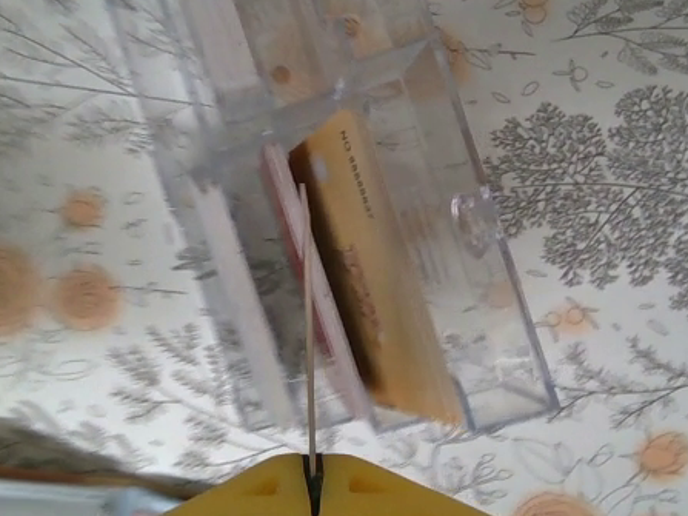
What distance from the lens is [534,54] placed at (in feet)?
0.809

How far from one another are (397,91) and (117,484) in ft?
0.669

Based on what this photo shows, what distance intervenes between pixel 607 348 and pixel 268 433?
0.144 m

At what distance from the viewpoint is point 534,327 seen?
25.1 centimetres

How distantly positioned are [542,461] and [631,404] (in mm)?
43

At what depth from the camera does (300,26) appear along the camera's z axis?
0.810 feet

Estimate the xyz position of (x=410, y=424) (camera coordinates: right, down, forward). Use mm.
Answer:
(27, 69, 253)

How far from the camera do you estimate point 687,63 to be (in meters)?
0.246

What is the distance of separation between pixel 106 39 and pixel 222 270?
0.126 m

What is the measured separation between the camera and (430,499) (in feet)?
0.247

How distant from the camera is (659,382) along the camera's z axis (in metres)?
0.251

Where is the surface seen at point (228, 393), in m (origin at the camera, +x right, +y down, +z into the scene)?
(-0.049, 0.058, 0.253)

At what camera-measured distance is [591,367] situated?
0.251 m

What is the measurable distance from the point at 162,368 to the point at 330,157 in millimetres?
134

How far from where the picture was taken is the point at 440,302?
0.822 ft

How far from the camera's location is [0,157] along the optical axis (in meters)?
0.251

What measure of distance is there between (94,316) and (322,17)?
0.520 feet

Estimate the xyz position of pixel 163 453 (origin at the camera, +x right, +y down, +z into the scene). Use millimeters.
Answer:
(-78, 84, 254)
